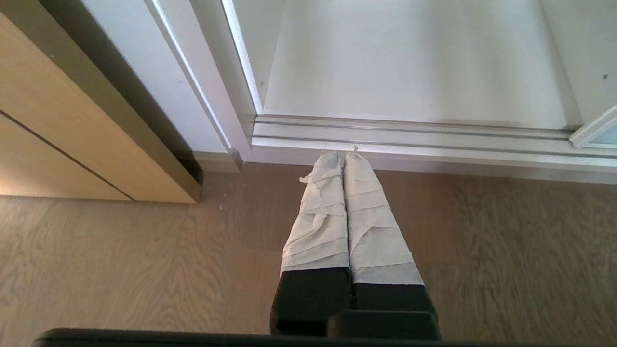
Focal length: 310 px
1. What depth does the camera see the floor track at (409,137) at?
Roughly 27.7 inches
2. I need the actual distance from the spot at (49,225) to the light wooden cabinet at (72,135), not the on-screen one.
Roughly 15.1 inches
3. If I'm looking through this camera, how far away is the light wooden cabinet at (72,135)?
Roughly 17.6 inches
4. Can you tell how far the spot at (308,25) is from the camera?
Roughly 34.0 inches
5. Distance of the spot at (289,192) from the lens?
Roughly 28.5 inches
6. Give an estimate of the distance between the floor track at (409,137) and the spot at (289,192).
Roughly 11.7 inches
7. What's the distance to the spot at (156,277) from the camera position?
Roughly 25.3 inches
